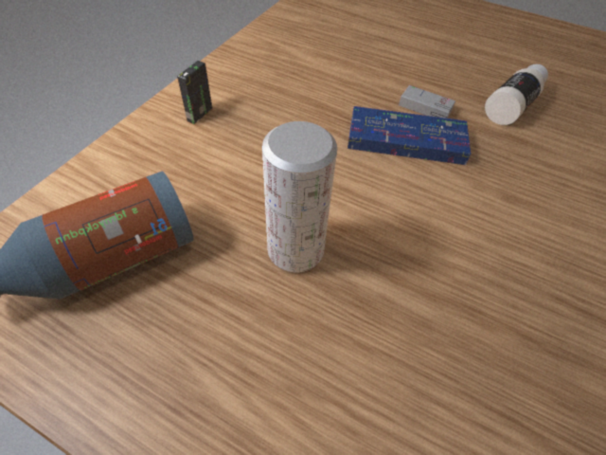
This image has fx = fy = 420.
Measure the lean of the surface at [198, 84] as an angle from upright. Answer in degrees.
0°
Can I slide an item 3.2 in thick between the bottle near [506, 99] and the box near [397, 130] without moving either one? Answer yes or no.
No
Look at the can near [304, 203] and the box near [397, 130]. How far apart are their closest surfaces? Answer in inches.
5.1 in
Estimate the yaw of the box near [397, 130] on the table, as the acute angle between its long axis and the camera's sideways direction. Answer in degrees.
9°
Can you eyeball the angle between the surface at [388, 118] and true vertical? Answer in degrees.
90°
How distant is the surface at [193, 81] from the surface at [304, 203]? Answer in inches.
10.0 in
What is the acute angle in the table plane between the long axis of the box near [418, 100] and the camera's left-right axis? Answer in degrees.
30°
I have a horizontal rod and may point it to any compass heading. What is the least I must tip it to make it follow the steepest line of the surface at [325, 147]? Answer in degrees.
1°
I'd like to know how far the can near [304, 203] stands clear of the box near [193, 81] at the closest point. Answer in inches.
7.6 in
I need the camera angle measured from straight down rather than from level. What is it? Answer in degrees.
38°
